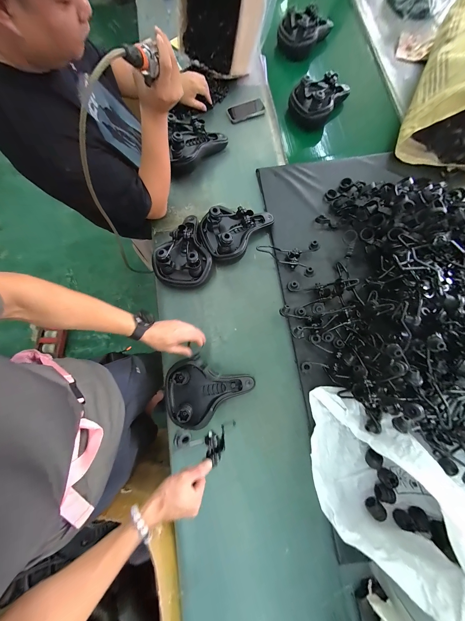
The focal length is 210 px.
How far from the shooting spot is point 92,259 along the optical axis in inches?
66.96

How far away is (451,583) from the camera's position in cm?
40.2

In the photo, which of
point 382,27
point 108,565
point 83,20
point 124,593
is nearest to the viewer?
point 108,565

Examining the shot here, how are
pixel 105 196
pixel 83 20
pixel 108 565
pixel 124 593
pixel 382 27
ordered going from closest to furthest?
1. pixel 108 565
2. pixel 83 20
3. pixel 105 196
4. pixel 124 593
5. pixel 382 27

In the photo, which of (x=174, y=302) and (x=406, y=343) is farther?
(x=174, y=302)

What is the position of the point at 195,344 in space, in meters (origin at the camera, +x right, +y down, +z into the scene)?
(-0.099, 0.091, 0.562)

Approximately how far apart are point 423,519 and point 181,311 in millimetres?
885

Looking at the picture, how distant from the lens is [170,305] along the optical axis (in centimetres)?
72.5

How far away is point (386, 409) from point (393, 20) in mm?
1719

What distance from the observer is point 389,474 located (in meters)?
0.556

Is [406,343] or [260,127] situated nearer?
[406,343]

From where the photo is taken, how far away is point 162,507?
380 millimetres

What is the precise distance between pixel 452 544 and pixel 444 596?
0.082 metres

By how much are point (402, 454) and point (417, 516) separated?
24.6 cm

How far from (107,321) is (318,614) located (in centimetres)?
92.1

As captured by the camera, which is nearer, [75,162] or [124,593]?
[75,162]

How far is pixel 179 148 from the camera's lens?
2.435 feet

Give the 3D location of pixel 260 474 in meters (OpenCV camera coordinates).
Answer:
(0.098, 0.580, 0.749)

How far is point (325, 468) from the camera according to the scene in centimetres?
58.0

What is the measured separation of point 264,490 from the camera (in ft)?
2.401

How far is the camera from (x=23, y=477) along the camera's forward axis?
26.1 cm

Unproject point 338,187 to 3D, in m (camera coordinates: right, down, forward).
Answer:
(0.394, -0.459, 0.791)

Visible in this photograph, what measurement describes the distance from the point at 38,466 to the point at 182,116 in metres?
1.122
